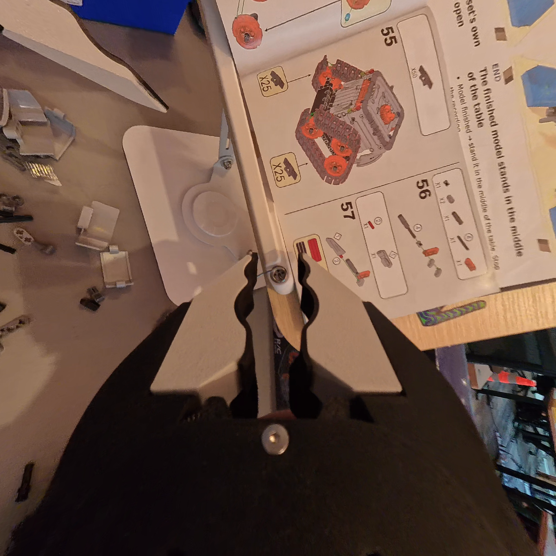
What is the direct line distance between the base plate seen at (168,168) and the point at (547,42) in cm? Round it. approximately 33 cm
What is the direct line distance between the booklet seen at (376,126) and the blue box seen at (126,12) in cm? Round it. approximately 33 cm
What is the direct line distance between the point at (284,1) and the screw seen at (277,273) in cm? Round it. approximately 15 cm
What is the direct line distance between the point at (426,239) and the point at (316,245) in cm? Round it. approximately 7 cm
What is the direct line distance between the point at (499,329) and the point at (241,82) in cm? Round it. approximately 24 cm
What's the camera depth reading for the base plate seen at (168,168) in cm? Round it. approximately 29 cm
